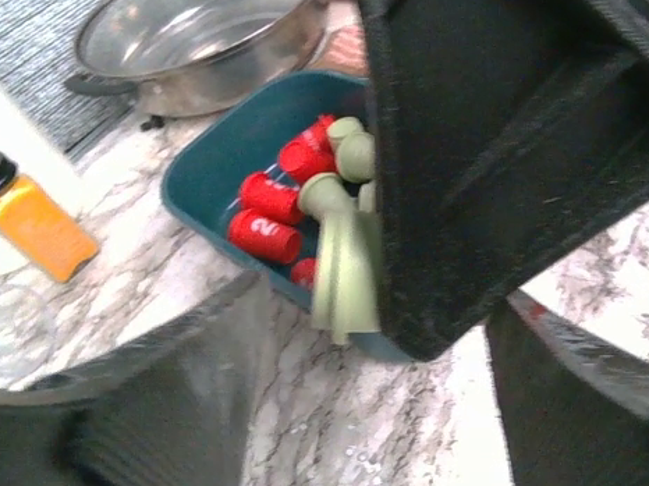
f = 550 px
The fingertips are 17.4 centimeters off the countertop.
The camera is 29.3 centimeters above the countertop.
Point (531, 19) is 24.1 centimeters above the countertop.
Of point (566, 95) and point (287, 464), point (566, 95) is higher.
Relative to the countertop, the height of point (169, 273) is 0.0 centimeters.
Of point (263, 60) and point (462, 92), point (462, 92) is higher.
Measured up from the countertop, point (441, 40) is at 24.1 centimeters.
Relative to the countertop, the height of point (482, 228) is 20.5 centimeters.
